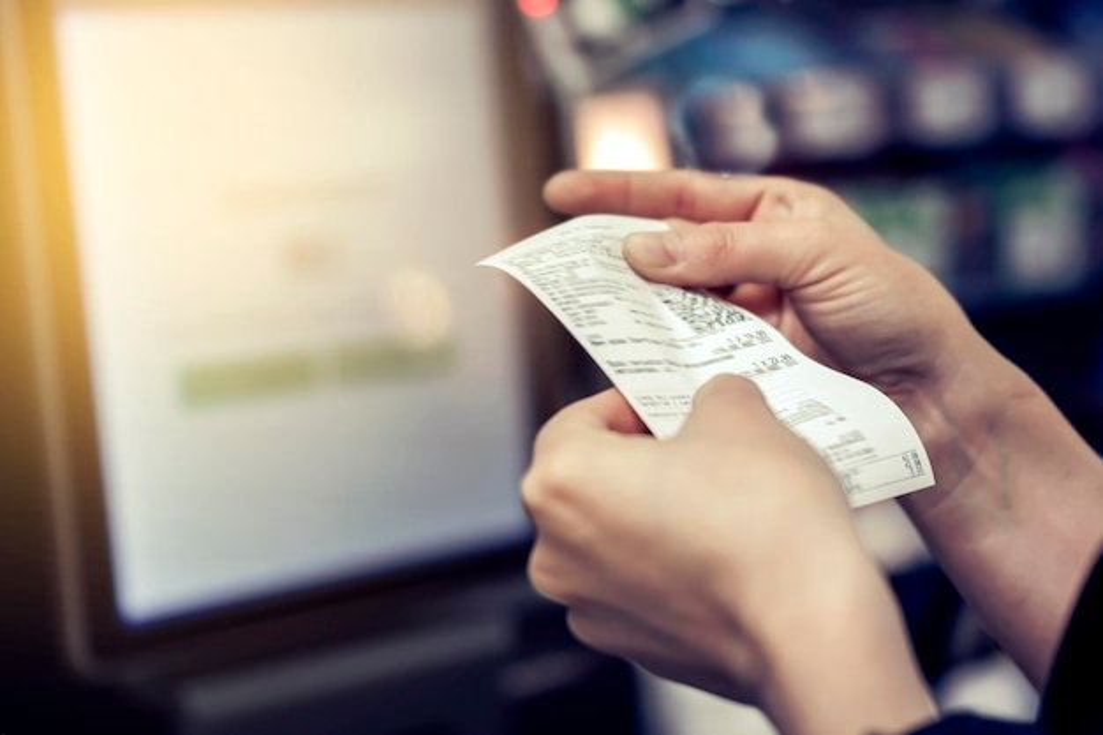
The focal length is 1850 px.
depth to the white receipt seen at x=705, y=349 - 0.605 m
